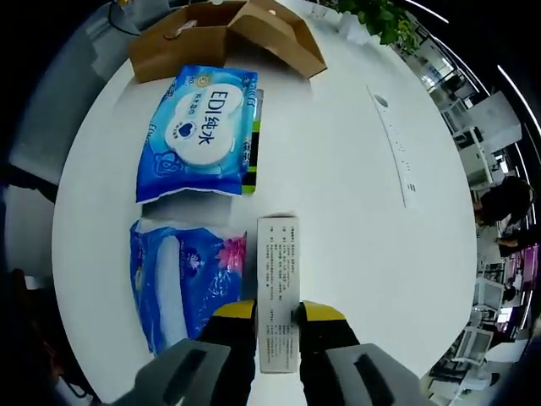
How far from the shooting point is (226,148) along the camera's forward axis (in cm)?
14.7

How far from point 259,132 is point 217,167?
3.18 inches

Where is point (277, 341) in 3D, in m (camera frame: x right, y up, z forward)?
(0.000, -0.077, 0.093)

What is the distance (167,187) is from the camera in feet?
0.404

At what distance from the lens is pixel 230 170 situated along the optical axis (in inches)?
5.65

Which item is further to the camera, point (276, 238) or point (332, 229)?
point (332, 229)

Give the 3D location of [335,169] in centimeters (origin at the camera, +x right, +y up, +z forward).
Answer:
(7.2, 6.1, 21.3)

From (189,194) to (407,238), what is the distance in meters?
0.307

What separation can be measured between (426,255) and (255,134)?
0.348 m

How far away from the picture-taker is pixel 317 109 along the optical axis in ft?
0.748

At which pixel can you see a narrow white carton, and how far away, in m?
(277, 305), 0.101 m

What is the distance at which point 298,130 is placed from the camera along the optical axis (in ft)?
0.691

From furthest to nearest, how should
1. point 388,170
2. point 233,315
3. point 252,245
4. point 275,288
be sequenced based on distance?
1. point 388,170
2. point 252,245
3. point 275,288
4. point 233,315

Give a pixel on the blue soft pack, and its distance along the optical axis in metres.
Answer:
(201, 131), 0.144 metres

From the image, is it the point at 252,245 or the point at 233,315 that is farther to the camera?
the point at 252,245

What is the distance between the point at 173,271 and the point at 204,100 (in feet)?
0.554

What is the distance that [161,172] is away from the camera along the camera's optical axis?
127 millimetres

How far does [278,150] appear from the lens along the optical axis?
198 mm

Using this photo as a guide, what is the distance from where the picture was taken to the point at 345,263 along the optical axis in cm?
19.4
